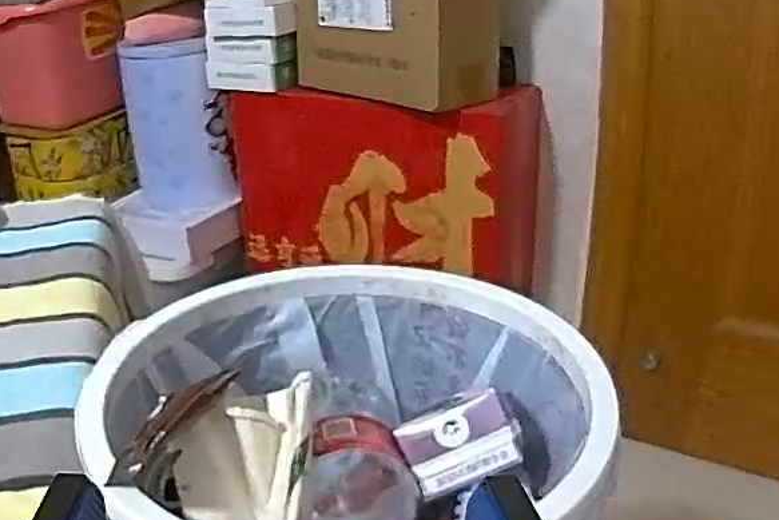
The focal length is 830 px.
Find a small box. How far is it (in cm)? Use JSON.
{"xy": [458, 443], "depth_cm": 35.1}
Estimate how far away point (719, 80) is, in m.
0.822
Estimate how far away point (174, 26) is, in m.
1.110
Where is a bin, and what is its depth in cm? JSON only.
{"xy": [352, 423], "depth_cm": 36.7}
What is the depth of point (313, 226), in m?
1.108
